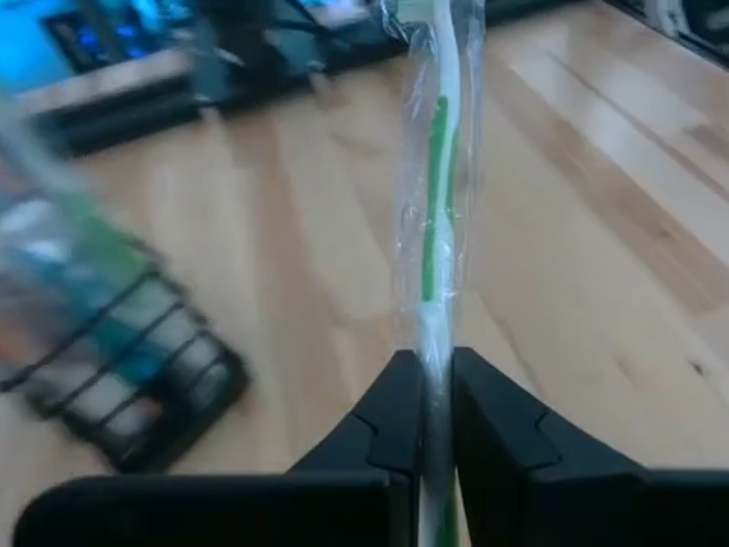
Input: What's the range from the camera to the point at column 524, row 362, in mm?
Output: 251
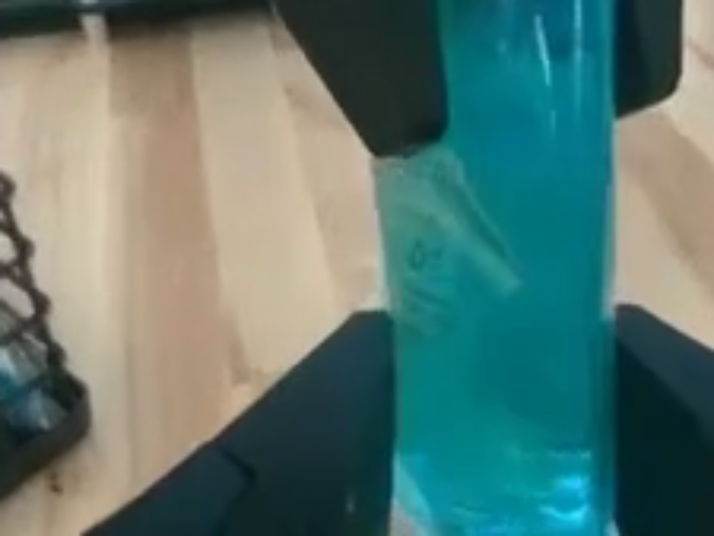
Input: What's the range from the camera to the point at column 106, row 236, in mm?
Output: 436
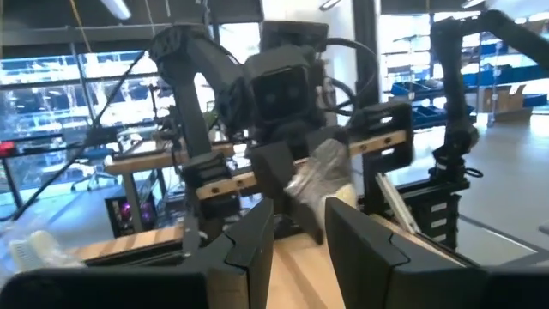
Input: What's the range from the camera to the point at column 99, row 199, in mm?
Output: 3687
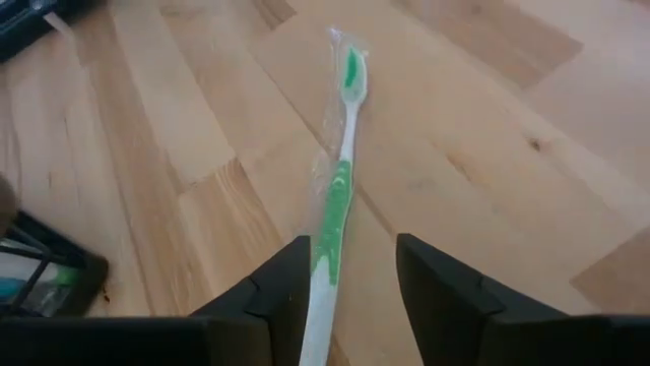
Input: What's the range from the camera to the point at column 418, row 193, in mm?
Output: 153
